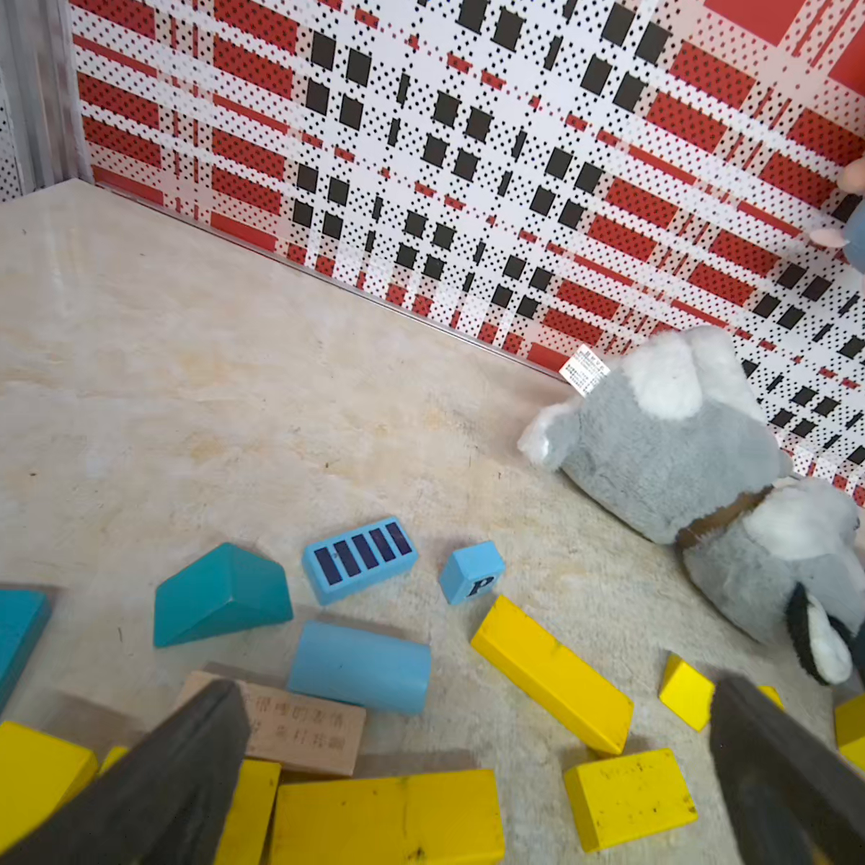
[request] How wide should I open the fingers to get around the short yellow wooden block at [536, 662]? Round it. Write numbers in words.
[reply] three centimetres
[request] Distance between the short yellow wooden block at [536, 662] and the short yellow brick at [628, 794] please
Round it. Write numbers in words.
[reply] seven centimetres
